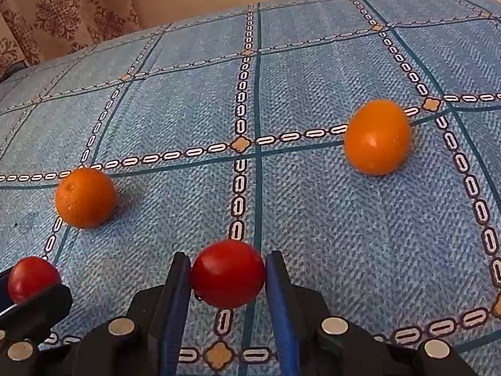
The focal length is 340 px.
| the red tomato at [229, 268]_width (inches) | 1 |
